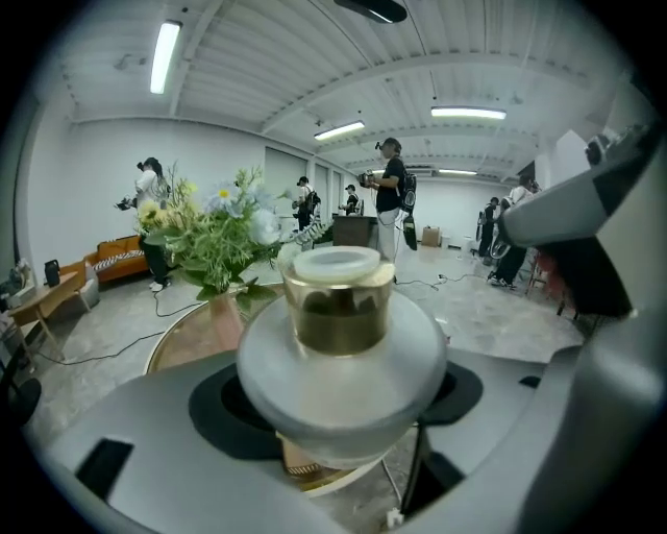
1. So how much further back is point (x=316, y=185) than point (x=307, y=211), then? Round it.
6 feet
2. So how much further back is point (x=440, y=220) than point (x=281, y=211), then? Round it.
4 feet
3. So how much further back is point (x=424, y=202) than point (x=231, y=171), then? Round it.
9 feet
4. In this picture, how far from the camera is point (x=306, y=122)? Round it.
8 feet
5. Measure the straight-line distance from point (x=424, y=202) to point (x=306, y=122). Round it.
15 feet
